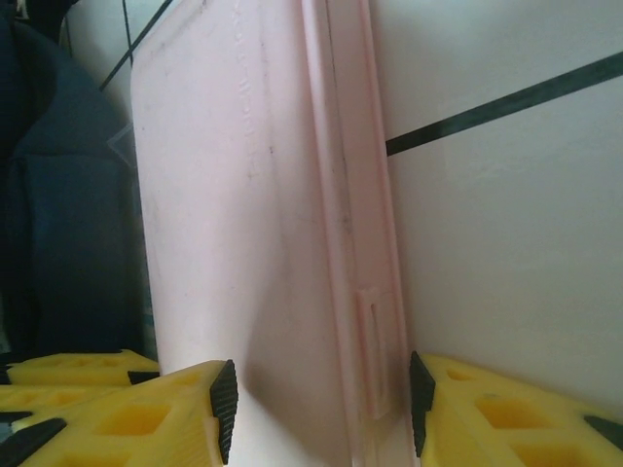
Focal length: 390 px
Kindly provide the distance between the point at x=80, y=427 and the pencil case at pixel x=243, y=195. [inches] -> 2.2 in
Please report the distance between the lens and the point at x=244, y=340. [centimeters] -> 9.7 cm
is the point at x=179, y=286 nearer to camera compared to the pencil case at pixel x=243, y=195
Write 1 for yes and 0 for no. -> 0
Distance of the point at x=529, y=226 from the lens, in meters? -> 0.078 m
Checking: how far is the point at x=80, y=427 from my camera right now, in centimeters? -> 6.2 cm
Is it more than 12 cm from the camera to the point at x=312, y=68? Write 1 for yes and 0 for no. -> 0
